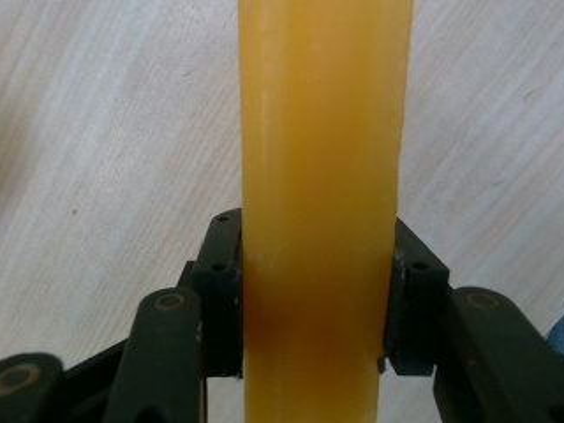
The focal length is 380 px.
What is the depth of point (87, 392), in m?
0.063
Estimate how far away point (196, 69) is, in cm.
13.0
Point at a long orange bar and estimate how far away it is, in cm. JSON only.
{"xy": [325, 48], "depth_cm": 6.6}
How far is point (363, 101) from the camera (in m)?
0.069
